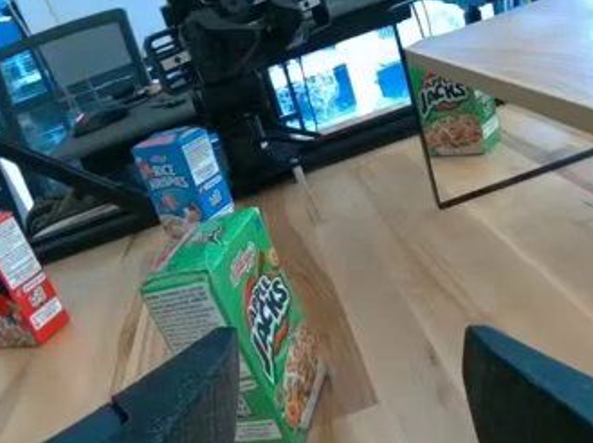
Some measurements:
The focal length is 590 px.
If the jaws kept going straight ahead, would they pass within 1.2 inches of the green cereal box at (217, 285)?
nope
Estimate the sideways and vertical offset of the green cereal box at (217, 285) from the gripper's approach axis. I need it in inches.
2 inches left / 2 inches down
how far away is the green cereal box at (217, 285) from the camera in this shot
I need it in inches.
11 inches
